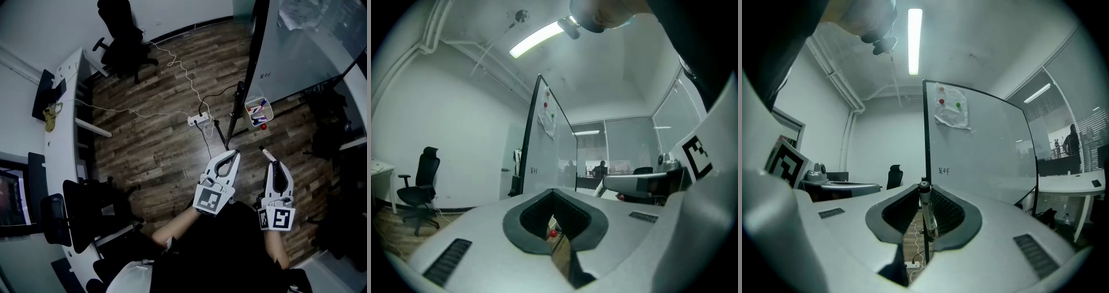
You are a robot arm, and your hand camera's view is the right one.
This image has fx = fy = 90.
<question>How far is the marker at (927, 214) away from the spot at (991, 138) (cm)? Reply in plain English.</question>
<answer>Approximately 55.0 centimeters.</answer>
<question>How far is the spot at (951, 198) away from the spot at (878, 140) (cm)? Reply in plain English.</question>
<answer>Approximately 239.9 centimeters.</answer>
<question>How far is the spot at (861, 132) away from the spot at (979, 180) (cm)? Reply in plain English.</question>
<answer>Approximately 270.9 centimeters.</answer>
